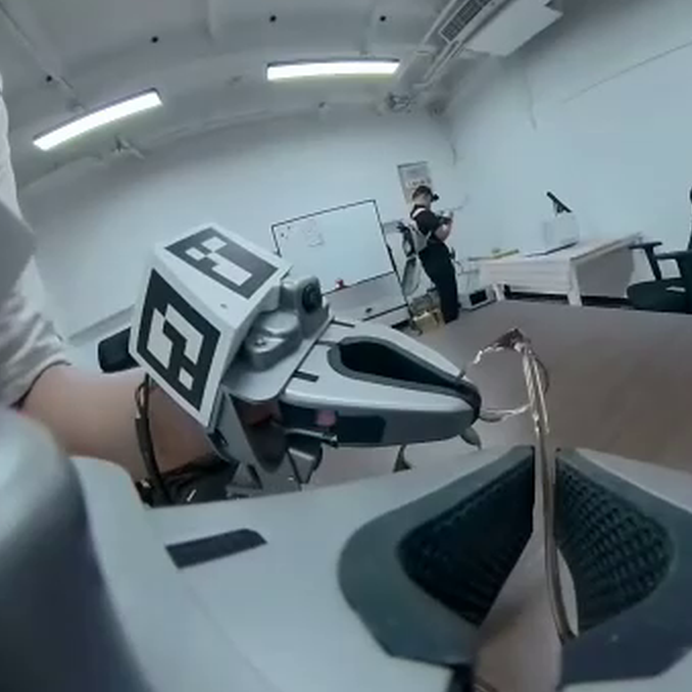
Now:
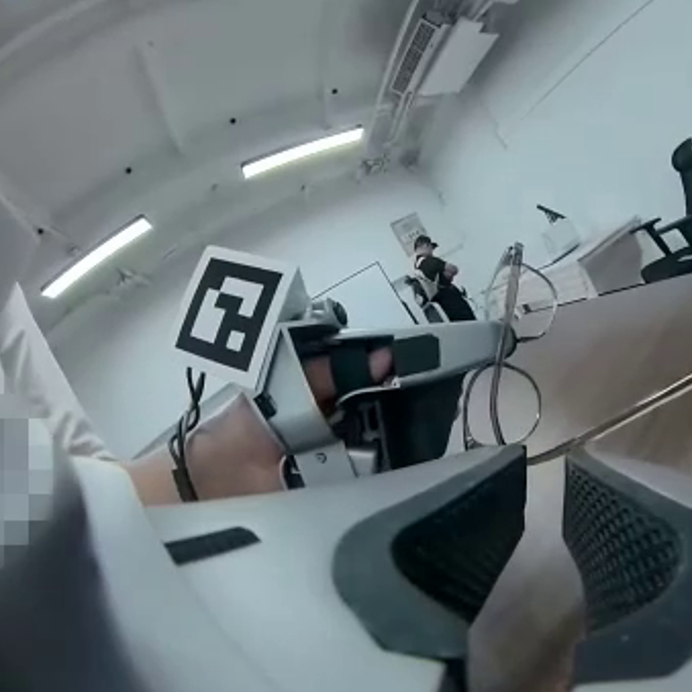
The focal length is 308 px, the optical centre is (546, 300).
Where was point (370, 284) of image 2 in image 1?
[360, 220]
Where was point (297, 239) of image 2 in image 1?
[302, 153]
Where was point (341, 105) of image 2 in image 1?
[385, 34]
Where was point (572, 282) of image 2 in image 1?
[558, 277]
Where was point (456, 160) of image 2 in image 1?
[481, 122]
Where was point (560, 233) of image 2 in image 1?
[561, 227]
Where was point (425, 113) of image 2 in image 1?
[465, 67]
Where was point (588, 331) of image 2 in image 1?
[562, 339]
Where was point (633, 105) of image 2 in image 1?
[671, 125]
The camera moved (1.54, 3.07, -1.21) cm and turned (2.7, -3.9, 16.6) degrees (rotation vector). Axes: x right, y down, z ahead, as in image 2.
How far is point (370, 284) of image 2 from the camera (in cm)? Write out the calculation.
Same point in image 1: (360, 220)
Lens distortion: too large to triangulate
Estimated depth ≈ 333.4 cm
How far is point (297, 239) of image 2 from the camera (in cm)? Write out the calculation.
Same point in image 1: (302, 153)
Lens distortion: too large to triangulate
Estimated depth ≈ 318.6 cm
